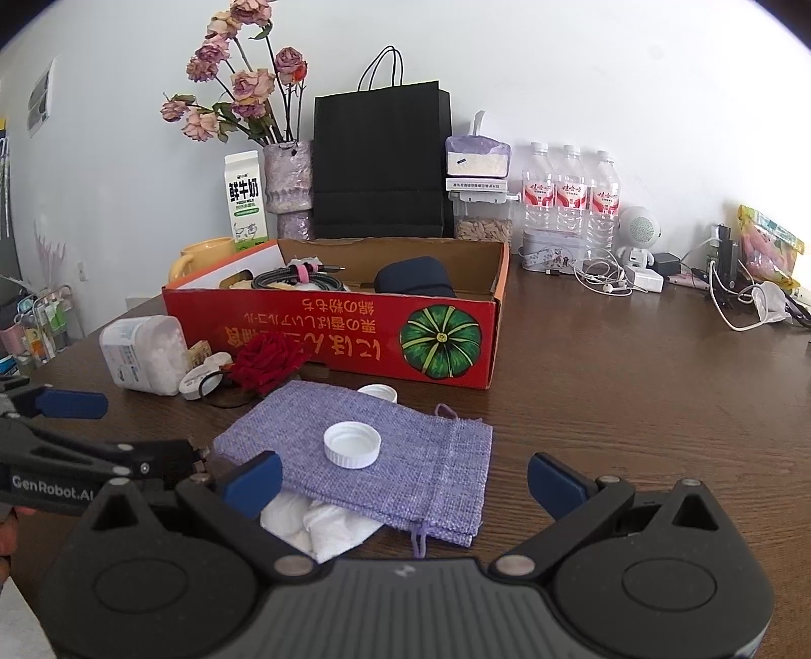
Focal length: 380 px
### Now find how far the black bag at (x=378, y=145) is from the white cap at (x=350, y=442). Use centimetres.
58.1 cm

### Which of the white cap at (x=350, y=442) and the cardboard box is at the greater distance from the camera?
the cardboard box

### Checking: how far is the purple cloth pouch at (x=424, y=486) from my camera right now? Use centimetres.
18.4 cm

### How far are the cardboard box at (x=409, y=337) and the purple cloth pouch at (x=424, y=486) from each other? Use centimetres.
12.1 cm

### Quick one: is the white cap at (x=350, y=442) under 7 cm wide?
yes

